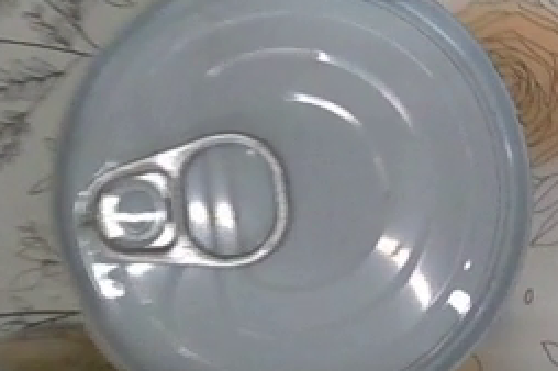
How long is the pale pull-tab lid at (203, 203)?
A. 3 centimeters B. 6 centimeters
A
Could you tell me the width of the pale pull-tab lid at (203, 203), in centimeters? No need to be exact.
2 centimeters
